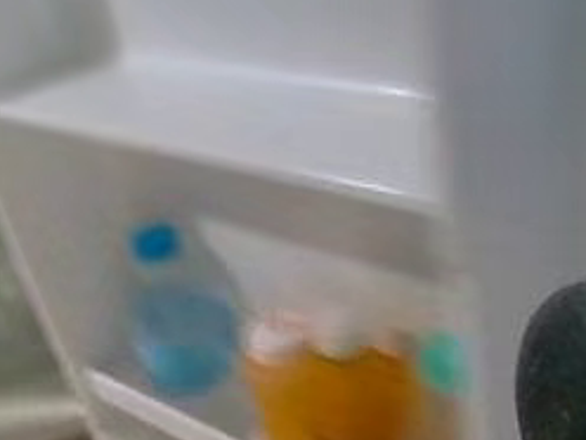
**Question:** Give me the width of the bottle at x=185, y=341, please. (Unit: mm) Roughly is fine.
**Answer:** That'd be about 70 mm.

**Question:** How far is the bright blue cap at x=154, y=242 from where the picture was taken, in mm? Roughly is fine.
**Answer:** Estimated at 612 mm.

